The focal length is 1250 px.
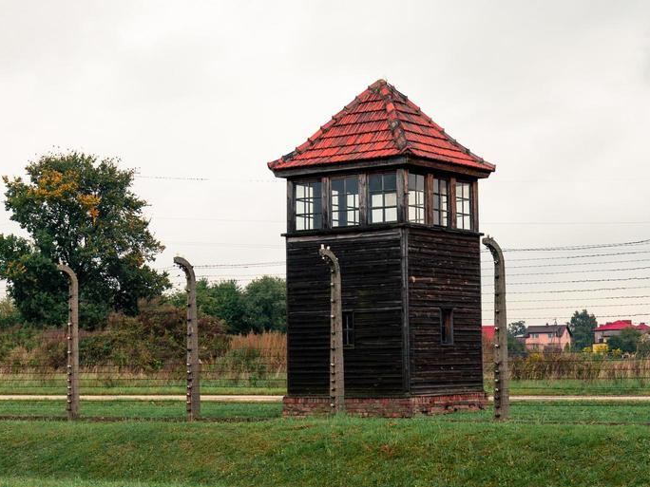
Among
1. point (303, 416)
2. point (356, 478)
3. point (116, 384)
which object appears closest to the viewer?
point (356, 478)

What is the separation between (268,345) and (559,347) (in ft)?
43.2

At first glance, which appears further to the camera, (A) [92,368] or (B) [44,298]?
(B) [44,298]

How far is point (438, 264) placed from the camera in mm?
29514

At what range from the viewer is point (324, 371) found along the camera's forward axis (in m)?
29.0

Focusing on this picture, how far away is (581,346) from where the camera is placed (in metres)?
40.5

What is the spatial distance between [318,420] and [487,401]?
1078 centimetres

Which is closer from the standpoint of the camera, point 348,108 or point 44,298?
point 348,108

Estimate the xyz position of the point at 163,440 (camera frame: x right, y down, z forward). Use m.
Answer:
(-2.55, 3.14, 20.07)

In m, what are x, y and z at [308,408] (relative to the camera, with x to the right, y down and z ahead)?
(-0.37, 3.81, 28.83)

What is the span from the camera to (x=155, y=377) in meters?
50.1

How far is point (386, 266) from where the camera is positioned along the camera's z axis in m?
28.7

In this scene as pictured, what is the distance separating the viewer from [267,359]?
47.1 metres

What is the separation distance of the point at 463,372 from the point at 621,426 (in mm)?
13377

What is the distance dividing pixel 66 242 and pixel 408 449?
52.1 metres

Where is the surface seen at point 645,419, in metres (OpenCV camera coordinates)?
(5.42, 2.98, 20.85)

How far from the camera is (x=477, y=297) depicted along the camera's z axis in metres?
31.1

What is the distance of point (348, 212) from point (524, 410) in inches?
272

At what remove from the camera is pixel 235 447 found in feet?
62.4

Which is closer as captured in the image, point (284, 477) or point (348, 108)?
point (284, 477)

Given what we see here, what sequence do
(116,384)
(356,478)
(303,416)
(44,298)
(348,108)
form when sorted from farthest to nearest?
1. (44,298)
2. (116,384)
3. (348,108)
4. (303,416)
5. (356,478)

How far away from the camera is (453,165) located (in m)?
29.7

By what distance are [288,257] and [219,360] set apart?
676 inches
